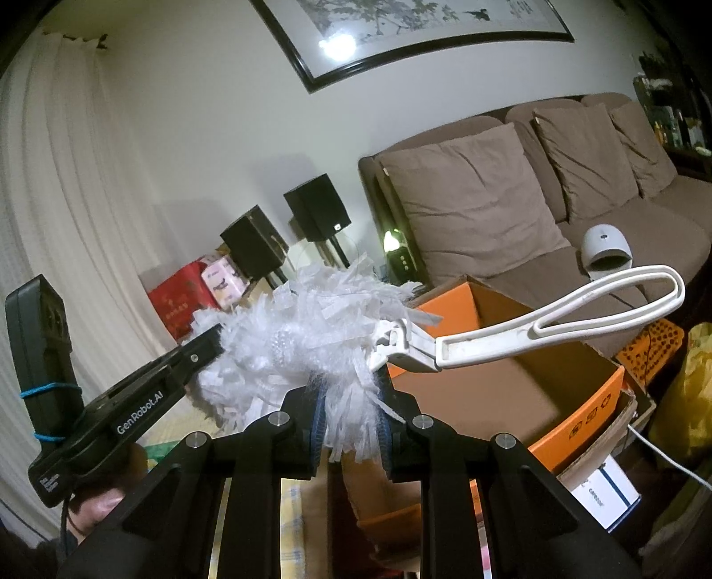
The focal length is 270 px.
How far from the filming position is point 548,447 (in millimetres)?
130

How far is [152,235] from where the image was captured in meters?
1.00

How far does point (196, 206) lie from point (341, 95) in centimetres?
82.2

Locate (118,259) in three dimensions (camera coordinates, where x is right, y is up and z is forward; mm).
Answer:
(-836, 127, 717)

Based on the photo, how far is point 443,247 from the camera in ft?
2.63

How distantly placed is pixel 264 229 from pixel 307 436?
92.2cm

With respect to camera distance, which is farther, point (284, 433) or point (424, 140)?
point (424, 140)

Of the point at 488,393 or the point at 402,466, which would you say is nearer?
the point at 402,466

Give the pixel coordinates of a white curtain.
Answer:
[54,201]

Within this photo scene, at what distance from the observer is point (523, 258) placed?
749 mm

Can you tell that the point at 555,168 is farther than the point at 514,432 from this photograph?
Yes

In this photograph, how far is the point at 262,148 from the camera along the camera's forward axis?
101.4 cm

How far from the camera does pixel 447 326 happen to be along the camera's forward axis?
41.8 cm

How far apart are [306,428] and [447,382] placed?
0.33m

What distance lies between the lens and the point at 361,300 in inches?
4.52

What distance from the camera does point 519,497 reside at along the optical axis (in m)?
0.04

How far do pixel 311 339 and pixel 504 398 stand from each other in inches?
11.38

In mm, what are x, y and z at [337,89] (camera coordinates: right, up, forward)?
(-55, 863, 914)
